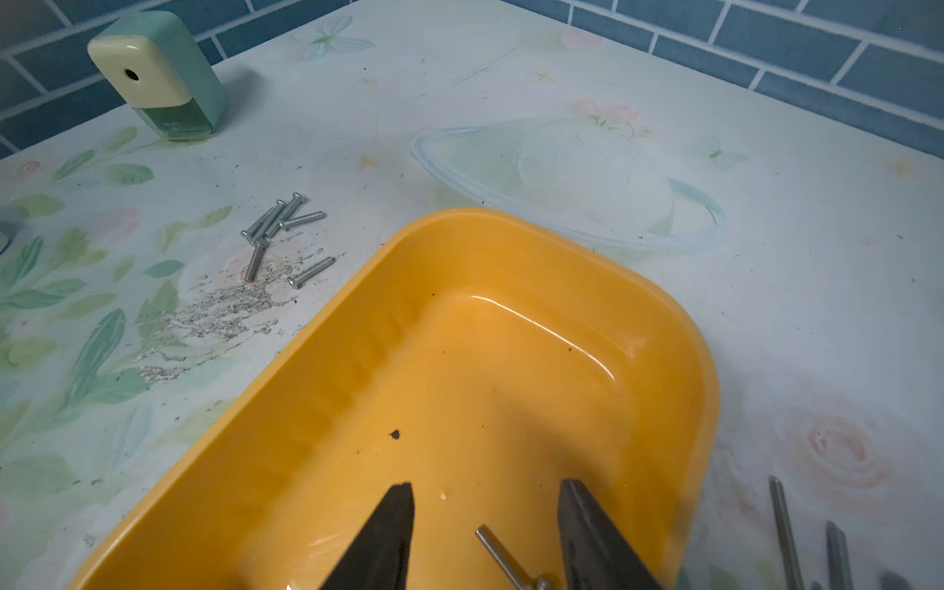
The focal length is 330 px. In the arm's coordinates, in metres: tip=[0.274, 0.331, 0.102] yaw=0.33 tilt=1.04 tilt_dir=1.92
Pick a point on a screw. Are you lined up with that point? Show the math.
Screw: at (296, 281)
Spot straight below the gripper: (483, 514)
Gap right in the image: about -0.137 m
Gap up in the image: about 0.136 m
Image right, in the arm's axes = (cos(yaw), sin(yaw)) = (cos(0.33), sin(0.33)) = (0.946, 0.324)
Image up, in the arm's axes = (-sin(yaw), cos(yaw)) = (-0.324, 0.946)
Move = gap right * image right + gap up * image up = -0.137 * (0.946, 0.324) + 0.136 * (-0.324, 0.946) = (-0.174, 0.084) m
Target = tip + move = (0.274, 0.331) + (-0.174, 0.084) = (0.100, 0.415) m
Distance to move = sqrt((-0.174)^2 + 0.084^2) = 0.193 m
Lined up (within 0.02 m)? 0.193 >= 0.02, so no
